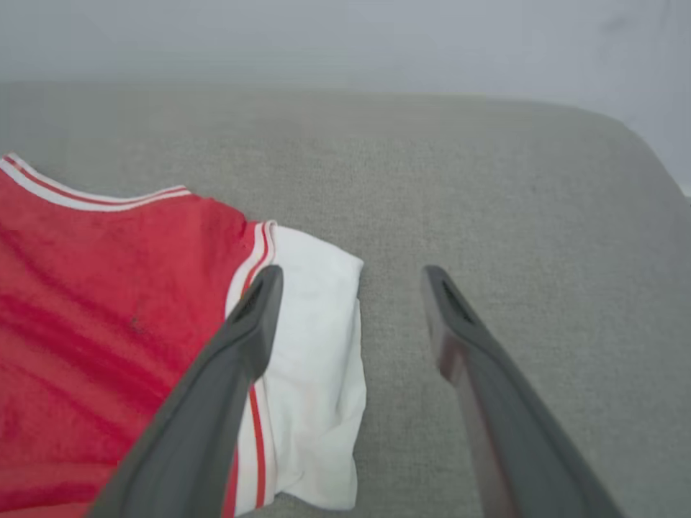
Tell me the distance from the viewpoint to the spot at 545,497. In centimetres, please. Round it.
Approx. 5 cm

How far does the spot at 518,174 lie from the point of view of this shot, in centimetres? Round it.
Approx. 30 cm

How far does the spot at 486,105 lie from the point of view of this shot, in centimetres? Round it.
Approx. 36 cm

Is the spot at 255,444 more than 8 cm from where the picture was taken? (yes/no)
Yes

